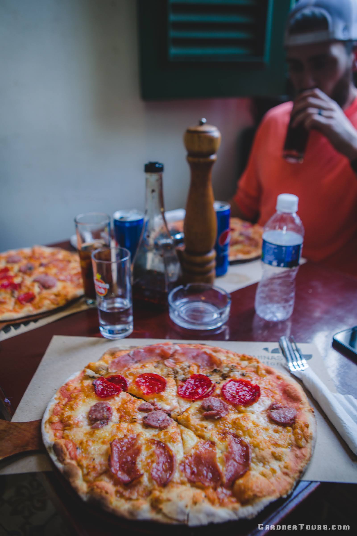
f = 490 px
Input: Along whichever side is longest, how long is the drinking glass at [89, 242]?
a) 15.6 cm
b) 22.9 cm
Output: a)
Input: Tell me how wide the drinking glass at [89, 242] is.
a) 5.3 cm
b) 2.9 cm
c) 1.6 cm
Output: a)
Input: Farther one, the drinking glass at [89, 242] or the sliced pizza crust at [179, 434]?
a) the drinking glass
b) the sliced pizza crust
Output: a)
